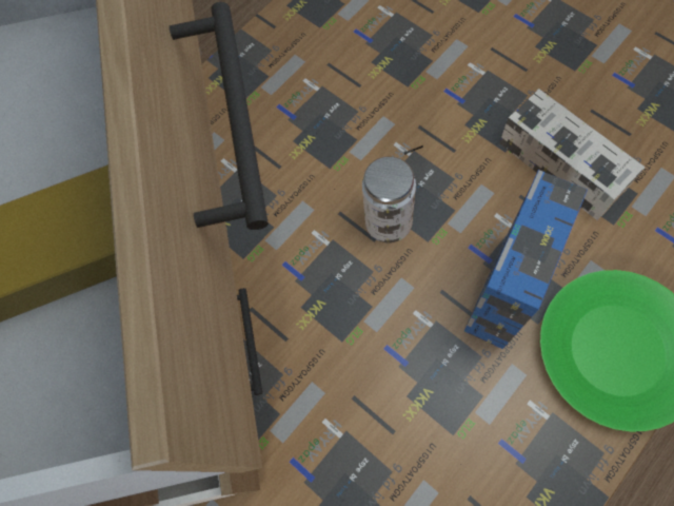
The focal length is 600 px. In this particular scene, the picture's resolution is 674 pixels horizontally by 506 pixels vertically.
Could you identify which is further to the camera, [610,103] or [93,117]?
[610,103]

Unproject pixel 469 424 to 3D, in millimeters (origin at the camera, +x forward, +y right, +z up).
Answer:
(796, 178, -230)

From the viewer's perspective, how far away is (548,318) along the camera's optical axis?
81.5cm

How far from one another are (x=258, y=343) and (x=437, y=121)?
0.451 metres

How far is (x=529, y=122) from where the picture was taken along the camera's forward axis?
86.5 centimetres

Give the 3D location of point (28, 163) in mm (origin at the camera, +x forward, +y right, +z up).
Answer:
(411, -207, 60)

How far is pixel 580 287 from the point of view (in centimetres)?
83.0

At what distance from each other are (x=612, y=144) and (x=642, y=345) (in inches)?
11.26

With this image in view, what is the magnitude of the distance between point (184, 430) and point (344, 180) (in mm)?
750

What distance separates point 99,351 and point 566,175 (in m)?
0.712

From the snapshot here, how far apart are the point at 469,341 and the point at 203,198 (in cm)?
58.5

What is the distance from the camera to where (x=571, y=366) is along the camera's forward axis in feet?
2.638

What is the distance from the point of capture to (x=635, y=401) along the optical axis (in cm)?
78.1

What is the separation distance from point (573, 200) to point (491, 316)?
169 millimetres

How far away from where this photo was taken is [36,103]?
0.428 metres

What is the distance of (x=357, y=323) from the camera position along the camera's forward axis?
85.7 centimetres

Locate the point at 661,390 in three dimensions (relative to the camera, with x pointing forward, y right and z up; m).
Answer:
(0.782, 0.436, -0.184)

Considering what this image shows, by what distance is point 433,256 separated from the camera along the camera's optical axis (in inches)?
34.77

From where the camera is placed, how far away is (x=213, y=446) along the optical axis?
0.802 ft
